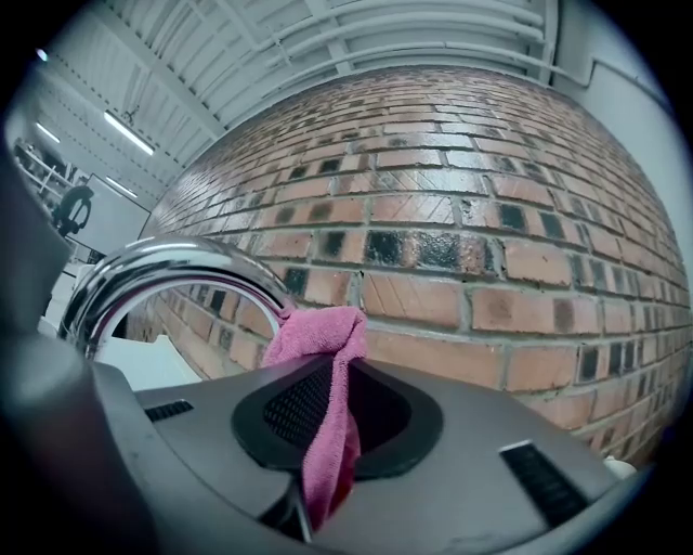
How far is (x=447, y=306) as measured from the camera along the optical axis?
0.155m

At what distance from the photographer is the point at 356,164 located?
0.270 meters

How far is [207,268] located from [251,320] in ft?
0.671

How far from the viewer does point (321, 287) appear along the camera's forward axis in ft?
0.695

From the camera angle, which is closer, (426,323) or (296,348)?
(296,348)

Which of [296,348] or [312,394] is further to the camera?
[296,348]

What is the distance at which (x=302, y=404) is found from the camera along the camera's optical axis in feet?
0.246

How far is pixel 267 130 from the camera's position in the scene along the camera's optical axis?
1.832ft

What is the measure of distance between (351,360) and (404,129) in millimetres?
425

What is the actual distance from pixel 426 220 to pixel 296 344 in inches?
8.03

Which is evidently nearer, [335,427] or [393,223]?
[335,427]

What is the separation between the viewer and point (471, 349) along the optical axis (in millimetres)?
133

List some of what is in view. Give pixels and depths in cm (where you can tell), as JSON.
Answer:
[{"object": "cloth", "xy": [340, 400], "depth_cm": 9.9}, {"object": "faucet", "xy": [164, 270]}]

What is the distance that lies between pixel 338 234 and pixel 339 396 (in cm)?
19.4

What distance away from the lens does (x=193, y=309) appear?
12.08 inches

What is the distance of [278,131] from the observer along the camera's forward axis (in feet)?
1.623

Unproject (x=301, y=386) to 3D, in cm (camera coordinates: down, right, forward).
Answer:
(5.8, -2.1, 7.5)

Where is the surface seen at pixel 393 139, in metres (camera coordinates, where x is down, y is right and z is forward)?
(-0.275, 0.106, 0.266)
